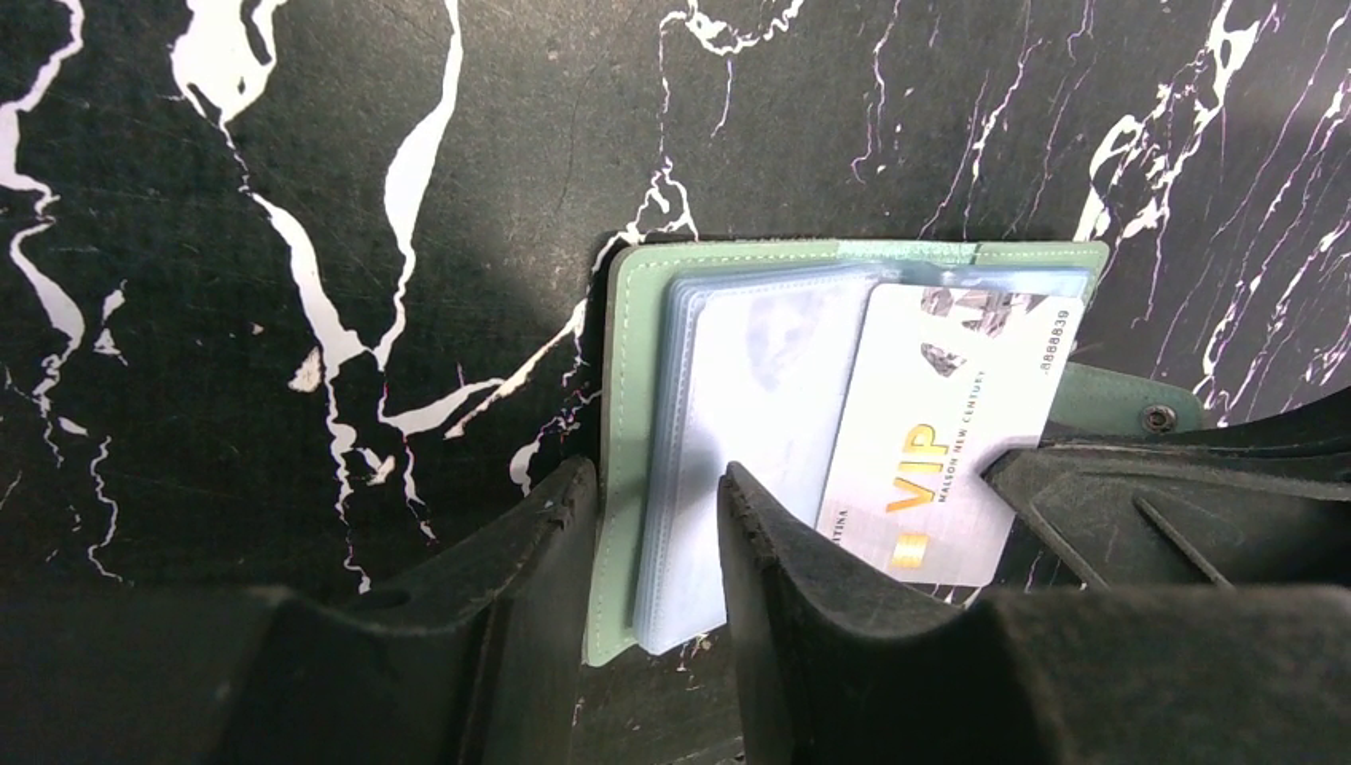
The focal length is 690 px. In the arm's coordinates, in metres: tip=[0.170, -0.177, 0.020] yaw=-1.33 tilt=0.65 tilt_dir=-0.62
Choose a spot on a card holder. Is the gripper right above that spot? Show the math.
Card holder: pixel (625, 335)
Where the gripper would land: (652, 471)
Error right in the picture ≈ -0.004 m
Error up in the picture ≈ 0.032 m
Picture right, in the arm's axes = (cos(yaw), sin(yaw)) = (cos(-1.33), sin(-1.33)) = (0.238, -0.971)
Picture up, in the arm's axes = (-sin(yaw), cos(yaw)) = (0.971, 0.238)
Move = error right · picture right + error up · picture up = -0.004 · (0.238, -0.971) + 0.032 · (0.971, 0.238) = (0.030, 0.011) m
New position = tip + move = (0.170, -0.177) + (0.030, 0.011) = (0.200, -0.166) m
Length of the move = √(0.030² + 0.011²) = 0.032 m
Lined up (within 0.02 m)? 0.032 ≥ 0.02, so no
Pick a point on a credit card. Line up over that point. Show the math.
Credit card: pixel (956, 415)
Where the gripper would land: (652, 471)
Error right in the picture ≈ 0.080 m
Error up in the picture ≈ -0.001 m
Picture right, in the arm's axes = (cos(yaw), sin(yaw)) = (cos(-1.33), sin(-1.33)) = (0.238, -0.971)
Picture up, in the arm's axes = (-sin(yaw), cos(yaw)) = (0.971, 0.238)
Move = error right · picture right + error up · picture up = 0.080 · (0.238, -0.971) + (-0.001) · (0.971, 0.238) = (0.018, -0.078) m
New position = tip + move = (0.170, -0.177) + (0.018, -0.078) = (0.188, -0.255) m
Length of the move = √(0.018² + (-0.078)²) = 0.080 m
Lined up already (within 0.02 m)? 0.080 ≥ 0.02, so no
